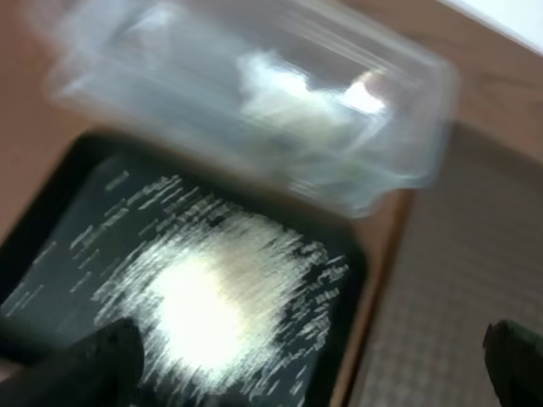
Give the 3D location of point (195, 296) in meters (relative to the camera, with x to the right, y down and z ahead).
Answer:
(-0.065, 0.080, 0.339)

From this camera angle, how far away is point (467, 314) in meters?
0.373

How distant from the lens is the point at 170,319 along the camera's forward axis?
330mm

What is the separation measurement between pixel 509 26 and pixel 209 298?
0.546m

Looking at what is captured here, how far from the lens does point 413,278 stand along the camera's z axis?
0.377 m

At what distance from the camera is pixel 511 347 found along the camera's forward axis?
7.8 centimetres

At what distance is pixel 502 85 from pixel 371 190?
267mm

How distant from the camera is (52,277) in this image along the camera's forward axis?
12.86 inches

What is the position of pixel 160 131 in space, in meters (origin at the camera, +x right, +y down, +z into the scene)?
(-0.105, -0.069, 0.380)

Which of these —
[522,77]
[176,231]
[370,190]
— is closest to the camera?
[176,231]

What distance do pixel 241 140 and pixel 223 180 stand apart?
0.166 feet

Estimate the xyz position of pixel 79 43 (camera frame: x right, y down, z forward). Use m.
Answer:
(-0.186, -0.156, 0.394)

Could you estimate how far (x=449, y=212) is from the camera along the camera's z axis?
407 mm

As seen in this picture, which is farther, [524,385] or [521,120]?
[521,120]

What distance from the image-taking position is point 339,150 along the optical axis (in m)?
0.397

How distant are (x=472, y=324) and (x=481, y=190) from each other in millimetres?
155

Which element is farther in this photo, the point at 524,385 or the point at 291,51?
the point at 291,51

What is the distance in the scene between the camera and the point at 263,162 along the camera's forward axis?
369 millimetres

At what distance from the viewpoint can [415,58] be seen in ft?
1.090

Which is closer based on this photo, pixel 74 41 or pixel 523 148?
pixel 74 41

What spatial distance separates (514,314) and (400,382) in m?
0.154

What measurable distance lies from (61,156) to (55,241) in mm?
78

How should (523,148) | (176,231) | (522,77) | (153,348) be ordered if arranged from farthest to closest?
(522,77)
(523,148)
(176,231)
(153,348)
